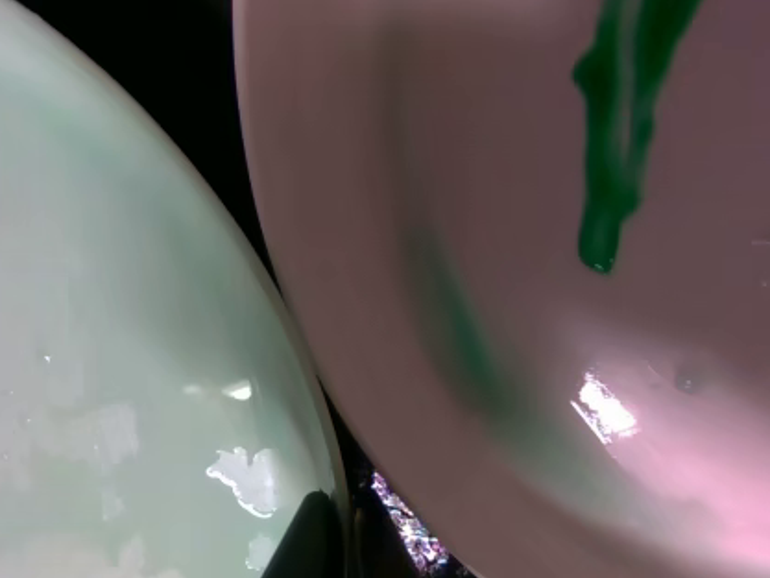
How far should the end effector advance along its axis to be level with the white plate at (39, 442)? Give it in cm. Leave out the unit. 1.8
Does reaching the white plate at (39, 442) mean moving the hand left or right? left
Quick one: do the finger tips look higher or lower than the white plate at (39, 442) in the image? lower
